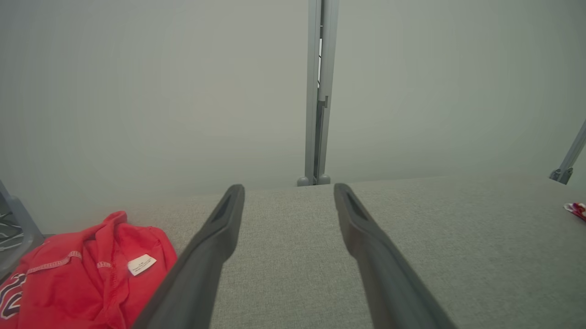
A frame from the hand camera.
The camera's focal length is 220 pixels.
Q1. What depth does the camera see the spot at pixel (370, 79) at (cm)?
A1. 65

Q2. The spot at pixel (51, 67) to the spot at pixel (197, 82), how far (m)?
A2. 0.36

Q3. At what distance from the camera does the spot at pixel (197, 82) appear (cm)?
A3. 60

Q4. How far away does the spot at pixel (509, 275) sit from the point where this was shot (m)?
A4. 0.25

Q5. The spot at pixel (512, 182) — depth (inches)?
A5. 19

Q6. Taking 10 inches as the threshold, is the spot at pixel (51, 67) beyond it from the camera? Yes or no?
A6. Yes.

